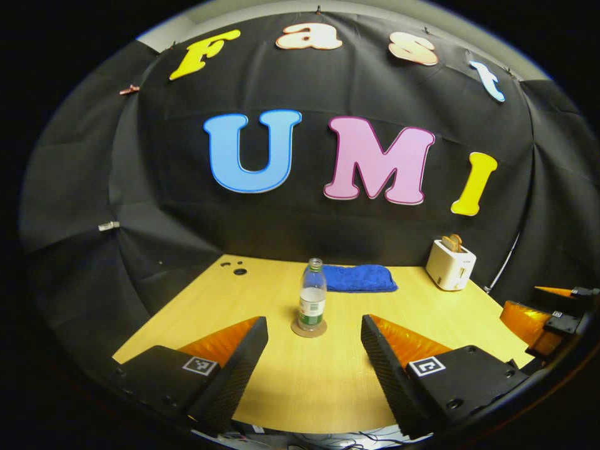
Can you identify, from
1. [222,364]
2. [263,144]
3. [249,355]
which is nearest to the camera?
[222,364]

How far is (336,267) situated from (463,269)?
1.637 ft

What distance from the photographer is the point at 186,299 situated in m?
0.511

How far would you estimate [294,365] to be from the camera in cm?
32.7

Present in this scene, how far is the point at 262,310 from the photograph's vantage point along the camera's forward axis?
51.1 cm

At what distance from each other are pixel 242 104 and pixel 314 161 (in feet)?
1.180

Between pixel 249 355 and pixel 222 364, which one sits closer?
pixel 222 364

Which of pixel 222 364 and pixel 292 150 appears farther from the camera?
pixel 292 150

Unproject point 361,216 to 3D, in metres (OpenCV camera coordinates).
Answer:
(0.217, -0.034, 0.681)

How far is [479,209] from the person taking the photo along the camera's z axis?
1.815 ft

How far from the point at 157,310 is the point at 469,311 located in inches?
38.84

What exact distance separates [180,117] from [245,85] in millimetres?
304

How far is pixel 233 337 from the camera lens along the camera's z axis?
107mm

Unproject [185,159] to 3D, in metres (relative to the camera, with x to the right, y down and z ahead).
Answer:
(-0.459, -0.293, 0.665)

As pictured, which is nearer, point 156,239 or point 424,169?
point 424,169

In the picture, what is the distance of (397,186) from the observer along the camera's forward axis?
602 millimetres

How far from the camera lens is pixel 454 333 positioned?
0.343 m

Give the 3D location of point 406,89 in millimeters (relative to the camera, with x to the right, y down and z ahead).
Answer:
(349, -534, 458)

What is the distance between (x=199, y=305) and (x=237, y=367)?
52.7 centimetres

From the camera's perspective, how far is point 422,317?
1.466ft

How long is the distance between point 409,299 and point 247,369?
2.052ft

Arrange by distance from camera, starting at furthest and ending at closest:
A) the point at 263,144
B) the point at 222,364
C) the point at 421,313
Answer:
the point at 263,144, the point at 421,313, the point at 222,364

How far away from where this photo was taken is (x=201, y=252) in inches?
32.10
